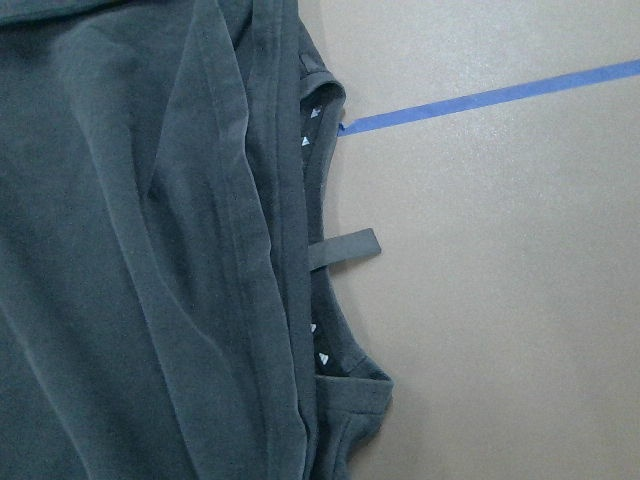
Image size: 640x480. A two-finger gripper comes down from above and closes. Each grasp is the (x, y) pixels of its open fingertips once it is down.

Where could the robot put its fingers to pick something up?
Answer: [[101, 216], [160, 188]]

